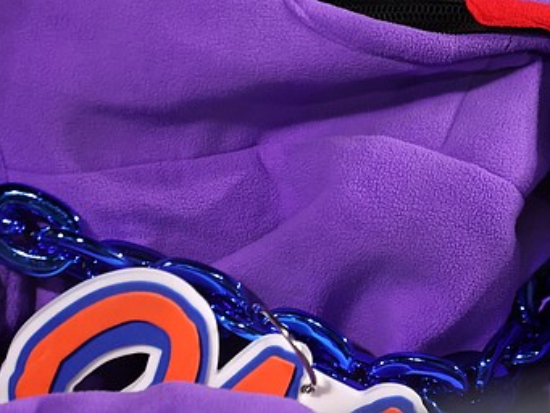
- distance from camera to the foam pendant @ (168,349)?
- 125.8 cm from the camera.
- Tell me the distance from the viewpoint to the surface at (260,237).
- It's about 131.1 cm away.
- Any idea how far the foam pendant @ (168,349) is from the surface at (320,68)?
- I'd say 18.3 cm.
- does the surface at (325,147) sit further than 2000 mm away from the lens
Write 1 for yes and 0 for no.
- 0
